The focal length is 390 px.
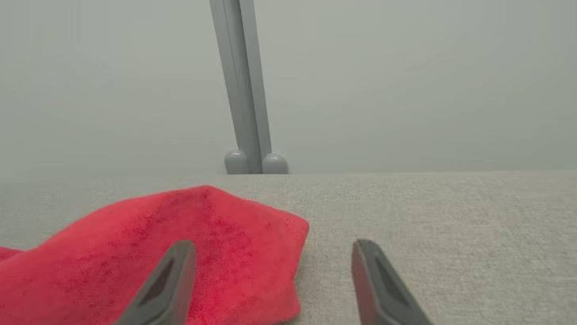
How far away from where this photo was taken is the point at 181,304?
0.273 feet

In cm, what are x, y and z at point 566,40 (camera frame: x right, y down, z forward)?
(31.9, -14.0, 48.4)

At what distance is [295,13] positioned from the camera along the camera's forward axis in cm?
51.9

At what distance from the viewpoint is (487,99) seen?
52.8 cm

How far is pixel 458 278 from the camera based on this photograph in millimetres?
179

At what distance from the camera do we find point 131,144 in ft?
2.187

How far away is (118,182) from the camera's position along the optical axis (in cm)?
31.8

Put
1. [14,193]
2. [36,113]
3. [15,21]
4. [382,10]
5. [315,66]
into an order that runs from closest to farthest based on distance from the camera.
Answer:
1. [14,193]
2. [382,10]
3. [315,66]
4. [15,21]
5. [36,113]

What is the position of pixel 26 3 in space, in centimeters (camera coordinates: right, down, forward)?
(-38.5, -23.3, 57.8)

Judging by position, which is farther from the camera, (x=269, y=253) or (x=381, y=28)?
(x=381, y=28)

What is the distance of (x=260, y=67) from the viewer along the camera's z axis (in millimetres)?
561

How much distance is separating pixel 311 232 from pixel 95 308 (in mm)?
127

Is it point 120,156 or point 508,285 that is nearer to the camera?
point 508,285

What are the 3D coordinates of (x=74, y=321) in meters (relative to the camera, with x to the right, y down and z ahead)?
(-0.071, 0.052, 0.119)

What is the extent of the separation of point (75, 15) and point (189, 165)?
0.898ft

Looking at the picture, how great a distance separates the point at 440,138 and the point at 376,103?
0.102 meters

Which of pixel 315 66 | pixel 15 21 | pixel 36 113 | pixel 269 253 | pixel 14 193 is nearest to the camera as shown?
pixel 269 253

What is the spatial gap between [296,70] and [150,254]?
45.0 centimetres

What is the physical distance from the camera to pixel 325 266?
0.634ft

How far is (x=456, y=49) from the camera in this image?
1.669 feet

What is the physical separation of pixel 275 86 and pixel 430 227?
389 millimetres

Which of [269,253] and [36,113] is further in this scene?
[36,113]

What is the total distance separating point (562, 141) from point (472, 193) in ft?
1.220
